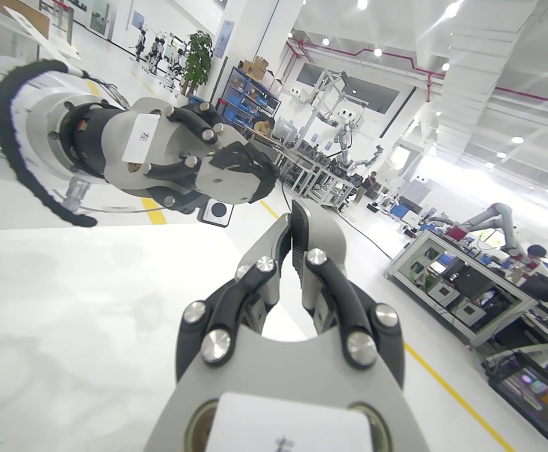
depth of pixel (467, 352)
Give it in metres.
Answer: 2.13 m
Please determine whether pixel (433, 428) is closer to the camera than pixel (136, 86). Return a boolean.
Answer: true
What's the distance from my viewpoint to pixel (418, 380)? Give it in metres.
Answer: 1.43 m
Please tell me the depth of pixel (142, 299) as seen from the camera. Give it in metres.
Answer: 0.34 m
